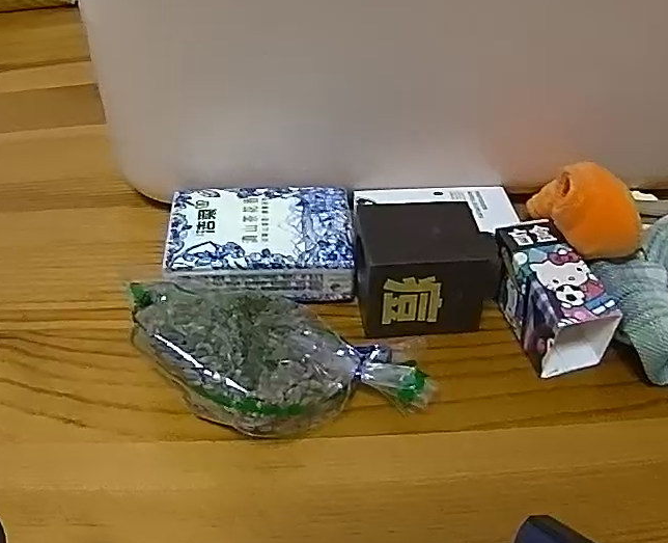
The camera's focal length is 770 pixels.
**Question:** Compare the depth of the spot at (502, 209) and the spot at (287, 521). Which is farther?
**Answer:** The spot at (502, 209).

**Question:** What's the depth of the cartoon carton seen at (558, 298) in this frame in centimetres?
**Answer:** 24 cm.

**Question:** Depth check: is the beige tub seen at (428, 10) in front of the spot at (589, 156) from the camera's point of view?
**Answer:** Yes.

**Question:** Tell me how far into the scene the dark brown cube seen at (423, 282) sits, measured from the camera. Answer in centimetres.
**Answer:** 24 cm.

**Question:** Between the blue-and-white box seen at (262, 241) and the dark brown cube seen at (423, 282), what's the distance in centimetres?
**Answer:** 6 cm.

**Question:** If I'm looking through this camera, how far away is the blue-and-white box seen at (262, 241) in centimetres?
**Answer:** 26 cm.

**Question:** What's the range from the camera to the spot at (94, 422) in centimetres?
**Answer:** 22 cm.

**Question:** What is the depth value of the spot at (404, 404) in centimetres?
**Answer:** 23 cm.

